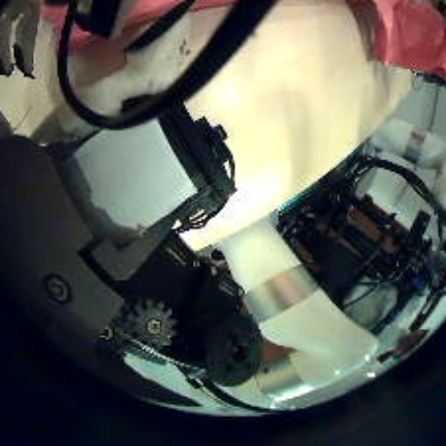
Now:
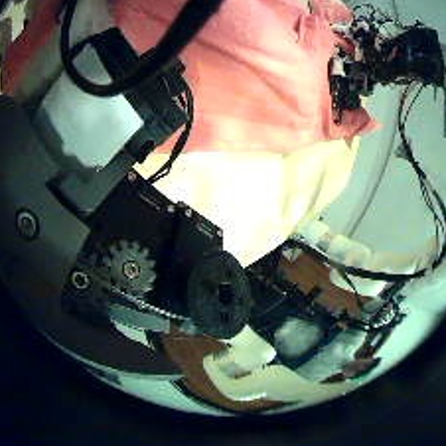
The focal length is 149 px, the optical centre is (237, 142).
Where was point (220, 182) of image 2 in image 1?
out of view
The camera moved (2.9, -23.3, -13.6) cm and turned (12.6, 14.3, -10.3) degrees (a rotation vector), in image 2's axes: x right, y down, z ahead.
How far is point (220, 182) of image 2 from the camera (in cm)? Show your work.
Same point in image 1: out of view, so can't triangulate
Estimated depth ~ 21.7 cm
